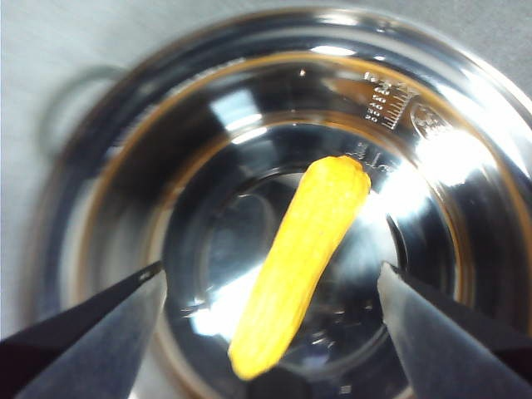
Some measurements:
Input: Please estimate the real-world length of the yellow corn seen at (301, 262), taking its longest visible dimension.
Output: 135 mm
Input: Let me know whether the yellow corn seen at (301, 262) exceeds 20 mm in width. (yes/no)
Output: Yes
Input: What is the true 3D distance from the open steamer seen at (100, 209) to the yellow corn seen at (301, 262)?
Output: 106 mm
Input: What's the depth to the open steamer seen at (100, 209)?
Output: 189 mm
